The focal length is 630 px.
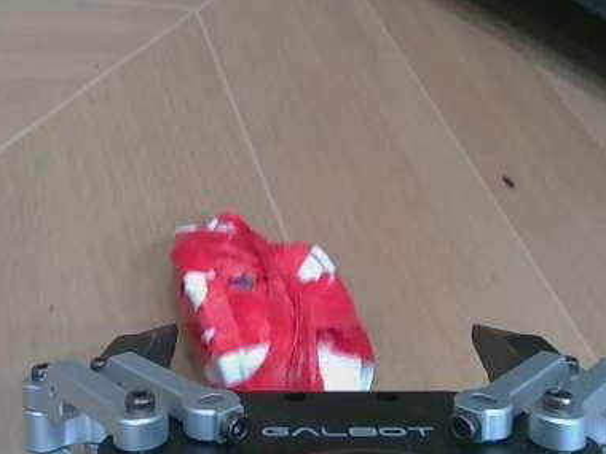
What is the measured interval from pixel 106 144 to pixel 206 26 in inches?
4.70

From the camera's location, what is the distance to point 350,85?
1.241 ft

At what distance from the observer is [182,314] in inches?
9.49

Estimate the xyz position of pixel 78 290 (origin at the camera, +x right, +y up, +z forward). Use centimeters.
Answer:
(-8.3, -2.4, 23.1)

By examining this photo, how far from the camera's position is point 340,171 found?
32.7 cm

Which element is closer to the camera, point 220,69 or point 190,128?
point 190,128

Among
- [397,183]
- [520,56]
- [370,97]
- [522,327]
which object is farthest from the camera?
[520,56]

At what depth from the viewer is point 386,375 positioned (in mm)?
260

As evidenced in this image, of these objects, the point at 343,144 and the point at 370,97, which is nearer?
the point at 343,144

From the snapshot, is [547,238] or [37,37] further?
[547,238]

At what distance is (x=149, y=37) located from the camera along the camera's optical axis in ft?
1.096

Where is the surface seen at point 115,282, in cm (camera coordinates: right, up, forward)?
(-7.2, -2.1, 23.9)

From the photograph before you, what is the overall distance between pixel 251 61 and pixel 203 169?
9.6cm

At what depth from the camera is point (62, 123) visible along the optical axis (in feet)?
0.905

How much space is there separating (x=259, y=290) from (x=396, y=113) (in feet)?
0.650

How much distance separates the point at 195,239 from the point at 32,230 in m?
0.066

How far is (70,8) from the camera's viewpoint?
324mm

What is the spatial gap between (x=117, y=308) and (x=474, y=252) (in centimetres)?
18.5

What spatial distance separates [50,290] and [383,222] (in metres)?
0.162

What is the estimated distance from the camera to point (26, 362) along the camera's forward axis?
20.8cm

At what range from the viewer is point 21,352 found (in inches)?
8.25

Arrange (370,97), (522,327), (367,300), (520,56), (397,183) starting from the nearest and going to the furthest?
(367,300) → (522,327) → (397,183) → (370,97) → (520,56)

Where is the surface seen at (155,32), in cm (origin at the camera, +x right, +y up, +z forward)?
(-8.2, 10.8, 33.9)
